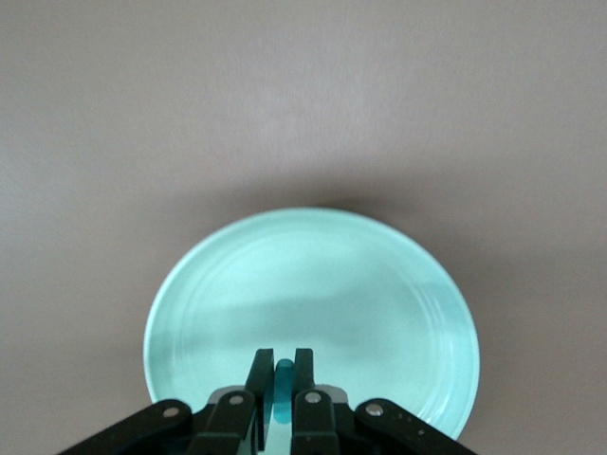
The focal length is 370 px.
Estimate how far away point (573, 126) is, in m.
0.211
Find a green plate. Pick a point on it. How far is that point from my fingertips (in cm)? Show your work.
Where the fingertips would meet: at (283, 370), depth: about 16.4 cm
Green plate: at (325, 280), depth: about 22.9 cm
Ahead = object depth - fingertip depth = 22.9 - 16.4 = 6.5 cm
Right of the fingertips: about 2.2 cm
Down from the fingertips: about -3.2 cm
Distance = sqrt(ahead^2 + right^2 + down^2) = sqrt(6.5^2 + 2.2^2 + (-3.2)^2) = 7.6 cm
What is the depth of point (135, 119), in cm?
22.0
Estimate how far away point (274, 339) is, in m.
0.239
